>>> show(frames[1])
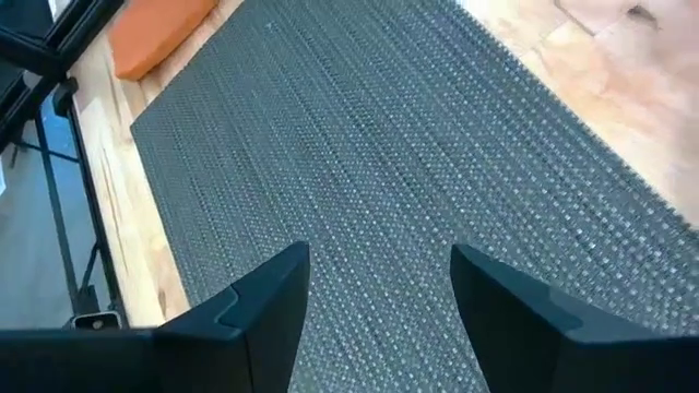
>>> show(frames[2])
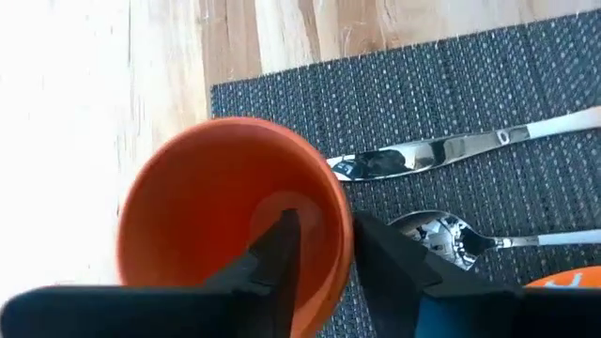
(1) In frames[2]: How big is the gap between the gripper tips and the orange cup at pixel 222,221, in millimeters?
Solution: Roughly 55 mm.
